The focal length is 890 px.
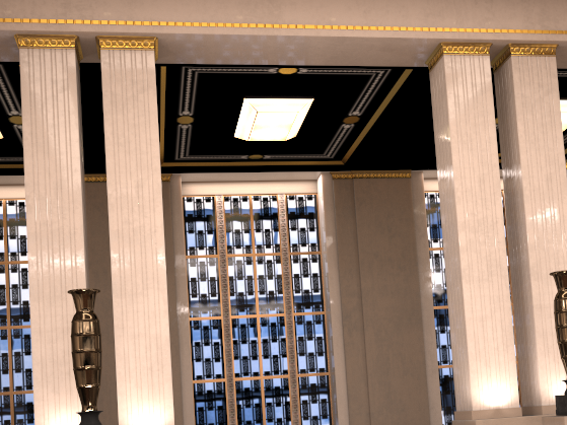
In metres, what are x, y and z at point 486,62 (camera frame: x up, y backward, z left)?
(2.15, -13.19, -2.94)

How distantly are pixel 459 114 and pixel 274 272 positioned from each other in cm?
764

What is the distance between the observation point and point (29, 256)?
11.7m

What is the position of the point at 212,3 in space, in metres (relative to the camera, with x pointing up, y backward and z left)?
(2.77, -12.60, 0.93)

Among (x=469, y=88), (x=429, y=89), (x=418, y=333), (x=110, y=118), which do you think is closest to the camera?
(x=110, y=118)

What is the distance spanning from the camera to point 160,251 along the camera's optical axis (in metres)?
11.9

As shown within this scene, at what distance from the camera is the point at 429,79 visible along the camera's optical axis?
1451cm

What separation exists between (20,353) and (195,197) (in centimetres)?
488

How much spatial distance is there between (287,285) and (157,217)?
7.85 m

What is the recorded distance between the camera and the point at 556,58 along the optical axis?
547 inches

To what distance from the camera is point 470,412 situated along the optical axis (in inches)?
473

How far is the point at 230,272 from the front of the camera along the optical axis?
19407 millimetres

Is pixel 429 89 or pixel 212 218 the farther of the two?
pixel 212 218

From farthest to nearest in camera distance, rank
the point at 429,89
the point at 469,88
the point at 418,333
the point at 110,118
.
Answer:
the point at 418,333
the point at 429,89
the point at 469,88
the point at 110,118

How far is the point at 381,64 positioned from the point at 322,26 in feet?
4.78

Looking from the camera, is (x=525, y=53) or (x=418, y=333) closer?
(x=525, y=53)

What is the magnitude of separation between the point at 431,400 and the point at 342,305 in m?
2.81

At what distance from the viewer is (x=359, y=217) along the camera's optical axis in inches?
764

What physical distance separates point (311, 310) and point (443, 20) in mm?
8215

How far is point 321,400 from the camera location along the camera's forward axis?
19041mm

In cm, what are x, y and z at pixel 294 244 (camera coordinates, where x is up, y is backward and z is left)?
(-72, -1975, -25)

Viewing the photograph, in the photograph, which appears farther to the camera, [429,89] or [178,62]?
[429,89]

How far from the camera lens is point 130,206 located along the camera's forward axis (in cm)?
1198
